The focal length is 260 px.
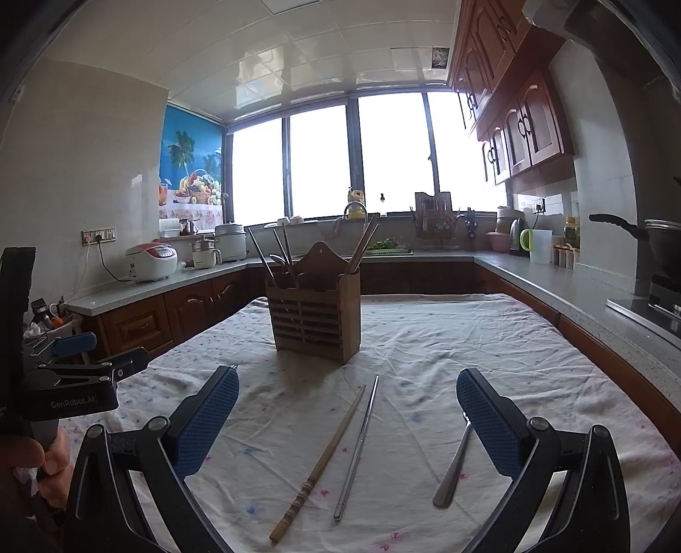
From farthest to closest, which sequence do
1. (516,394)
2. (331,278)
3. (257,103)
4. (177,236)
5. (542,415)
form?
(257,103), (177,236), (331,278), (516,394), (542,415)

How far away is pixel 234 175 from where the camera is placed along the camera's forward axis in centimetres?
236.5

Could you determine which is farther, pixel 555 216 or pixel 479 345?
pixel 555 216

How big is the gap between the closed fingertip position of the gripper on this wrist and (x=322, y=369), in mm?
266

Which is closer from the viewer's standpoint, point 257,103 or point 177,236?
point 177,236

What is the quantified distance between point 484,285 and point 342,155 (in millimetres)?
1668

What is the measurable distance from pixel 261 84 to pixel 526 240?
7.322 feet

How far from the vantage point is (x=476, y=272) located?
1.25 metres

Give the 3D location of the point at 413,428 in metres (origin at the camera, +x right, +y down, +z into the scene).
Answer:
(0.071, 0.142, 0.241)

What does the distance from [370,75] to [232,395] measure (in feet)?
7.96

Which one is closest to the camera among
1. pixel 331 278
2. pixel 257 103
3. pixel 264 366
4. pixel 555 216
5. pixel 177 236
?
pixel 264 366

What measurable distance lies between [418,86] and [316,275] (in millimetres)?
2313

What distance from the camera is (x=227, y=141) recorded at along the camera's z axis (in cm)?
222.6

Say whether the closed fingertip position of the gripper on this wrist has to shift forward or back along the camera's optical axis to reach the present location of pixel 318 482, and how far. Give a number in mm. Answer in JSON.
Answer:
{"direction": "forward", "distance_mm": 50}

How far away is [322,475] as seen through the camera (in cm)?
18.7

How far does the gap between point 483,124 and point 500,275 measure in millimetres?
1199

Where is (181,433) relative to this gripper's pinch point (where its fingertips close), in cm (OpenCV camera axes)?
(-5.2, 0.7, -6.9)

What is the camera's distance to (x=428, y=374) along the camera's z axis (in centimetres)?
34.2

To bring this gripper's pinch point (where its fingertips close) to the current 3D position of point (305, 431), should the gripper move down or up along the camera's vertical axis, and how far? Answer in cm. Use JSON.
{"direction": "down", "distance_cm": 11.1}

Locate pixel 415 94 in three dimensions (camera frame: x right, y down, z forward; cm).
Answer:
(62.1, -176.3, 179.5)

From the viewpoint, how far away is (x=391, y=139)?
1.96 m

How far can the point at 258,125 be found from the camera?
2185 millimetres

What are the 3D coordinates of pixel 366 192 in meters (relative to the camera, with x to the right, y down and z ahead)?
(0.170, -0.835, 2.102)

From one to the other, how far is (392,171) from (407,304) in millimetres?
1709

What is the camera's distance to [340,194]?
2.18 metres

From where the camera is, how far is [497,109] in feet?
3.42

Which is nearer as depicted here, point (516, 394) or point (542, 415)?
point (542, 415)
